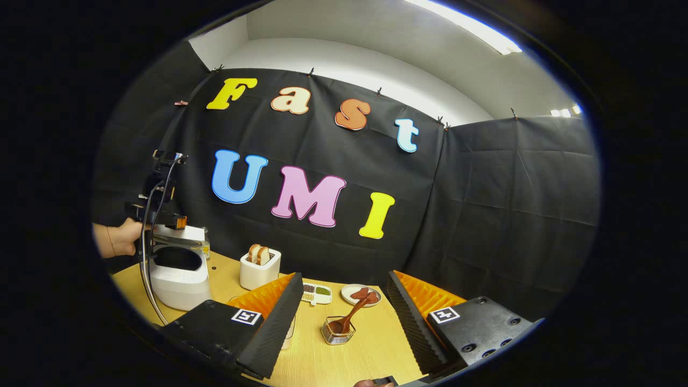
What is the direct line distance between the toaster located at <259, 269> and the spot at pixel <275, 174>? No need to be exact.
roughly 0.55 meters
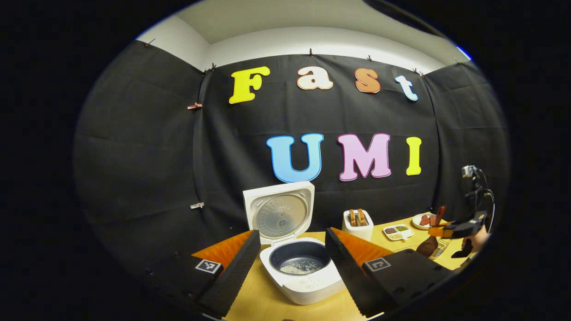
What is the direct line distance between the spot at pixel <286, 135> and the white rice cooker located at <302, 267>? No need to be exact.
roughly 0.73 meters
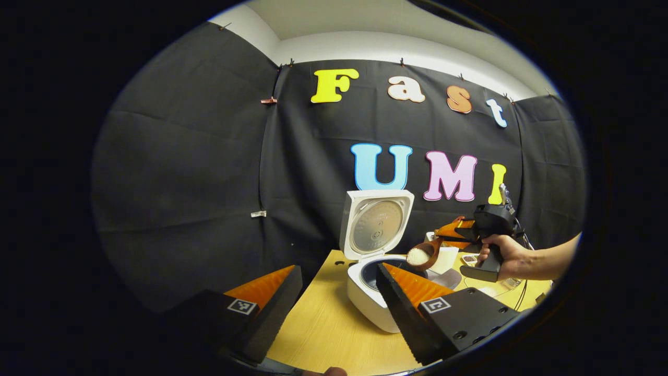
What is the direct line distance between the spot at pixel <428, 188> and the white rice cooker located at <365, 297>? No need to be exact.
roughly 0.71 meters
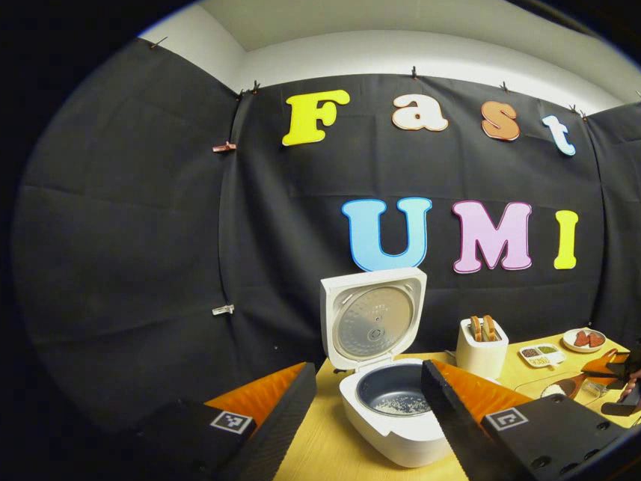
What is the direct line distance between the spot at pixel <222, 115> and the spot at pixel <243, 134>? No need to be exact.
roughly 0.16 meters
